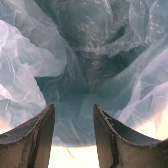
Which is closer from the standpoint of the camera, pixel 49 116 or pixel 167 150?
pixel 167 150

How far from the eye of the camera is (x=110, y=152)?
7.7 centimetres

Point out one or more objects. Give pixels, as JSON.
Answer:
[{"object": "bag", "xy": [87, 63]}]

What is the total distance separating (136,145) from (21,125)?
70 millimetres

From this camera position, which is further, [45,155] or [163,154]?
[45,155]

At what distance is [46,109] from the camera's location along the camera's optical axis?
12.3cm

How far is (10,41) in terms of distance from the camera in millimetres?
156

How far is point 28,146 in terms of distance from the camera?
0.07m

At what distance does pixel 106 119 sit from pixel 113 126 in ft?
0.04

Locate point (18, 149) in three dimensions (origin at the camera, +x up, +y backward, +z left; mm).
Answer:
(-24, -54, 24)

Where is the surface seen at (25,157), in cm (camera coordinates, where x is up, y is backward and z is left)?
(-3.1, -6.2, 2.4)

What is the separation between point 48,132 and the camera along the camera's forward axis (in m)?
0.11

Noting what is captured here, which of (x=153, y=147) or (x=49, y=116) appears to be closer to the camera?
(x=153, y=147)

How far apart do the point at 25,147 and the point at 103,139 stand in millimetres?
51

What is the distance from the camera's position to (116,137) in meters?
0.07

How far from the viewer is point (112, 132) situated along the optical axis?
0.264 ft

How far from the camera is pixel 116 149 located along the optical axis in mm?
66
